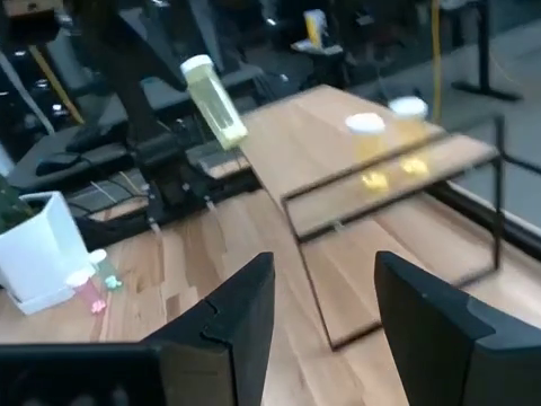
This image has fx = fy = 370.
Estimate the actual length of the yellowish white-capped bottle seen at (210, 95). Round it. -> 6 cm
What's the actual width across the yellowish white-capped bottle seen at (210, 95)? Round it. -> 2 cm
For this image, determine the depth of the yellowish white-capped bottle seen at (210, 95). Round it. -> 24 cm
